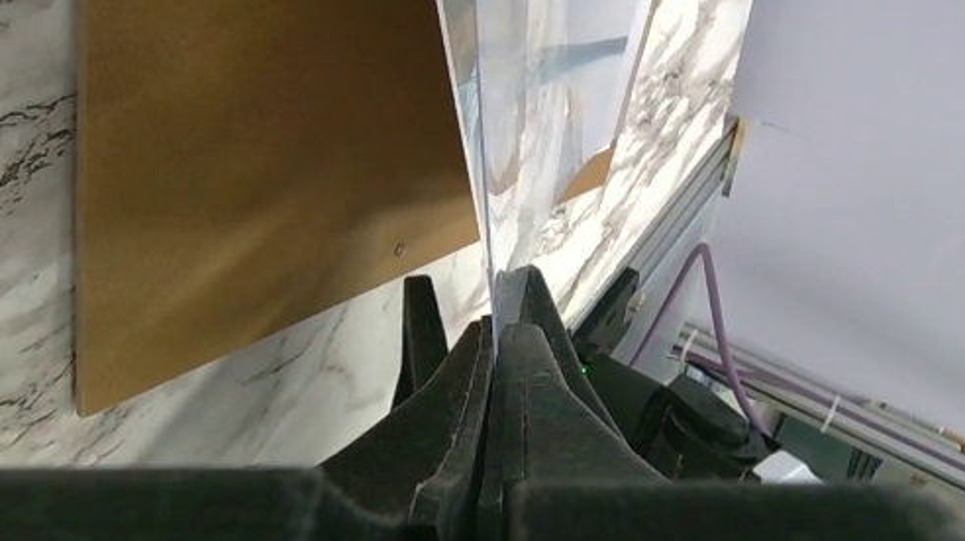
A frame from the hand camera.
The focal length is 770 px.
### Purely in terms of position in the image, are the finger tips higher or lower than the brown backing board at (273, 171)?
lower

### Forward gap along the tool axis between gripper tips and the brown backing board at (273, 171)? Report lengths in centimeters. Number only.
6.4

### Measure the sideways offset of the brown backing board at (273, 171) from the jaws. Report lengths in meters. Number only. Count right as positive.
-0.064

